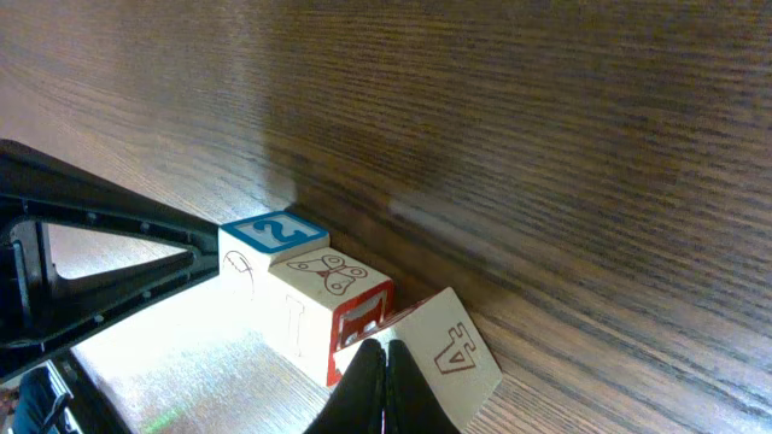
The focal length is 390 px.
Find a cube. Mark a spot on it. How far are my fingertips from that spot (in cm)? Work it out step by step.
Where the fingertips would meet: pixel (381, 359), depth ≈ 9.5 cm
Cube: pixel (322, 295), depth ≈ 11.6 cm
Ahead = object depth - fingertip depth = 11.6 - 9.5 = 2.1 cm
Right of the fingertips ≈ -1.7 cm
Down from the fingertips ≈ -1.1 cm
Total distance = √(ahead² + right² + down²) = √(2.1² + (-1.7)² + (-1.1)²) = 2.9 cm
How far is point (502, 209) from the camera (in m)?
0.105
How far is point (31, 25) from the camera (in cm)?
32.8
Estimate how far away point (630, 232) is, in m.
0.088
